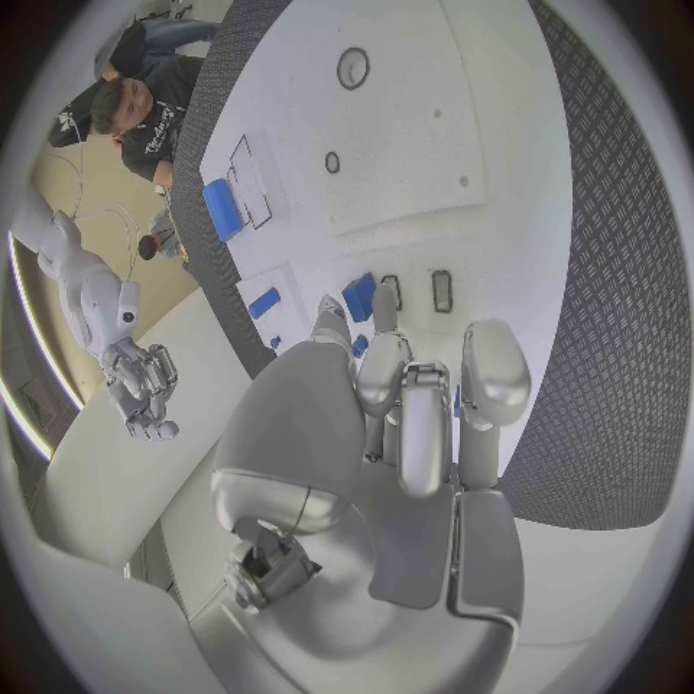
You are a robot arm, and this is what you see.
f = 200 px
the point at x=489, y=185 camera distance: 7 centimetres
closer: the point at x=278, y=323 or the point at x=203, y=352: The point at x=278, y=323
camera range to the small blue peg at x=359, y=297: 13 centimetres
